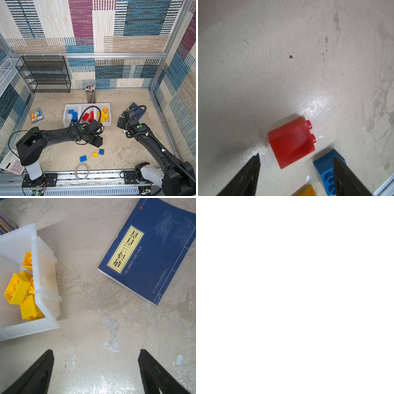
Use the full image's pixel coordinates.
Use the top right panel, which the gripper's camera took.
Relative to where the jaws point in the wrist view, the red lego at column 292, row 142 is 0.7 cm up.
Depth-wise, along the approach, the red lego at column 292, row 142 lies in front of the fingers by 1.5 cm.
Centering the tool tip on the red lego at column 292, row 142 calls for a sideways translation of 0.4 cm to the left.
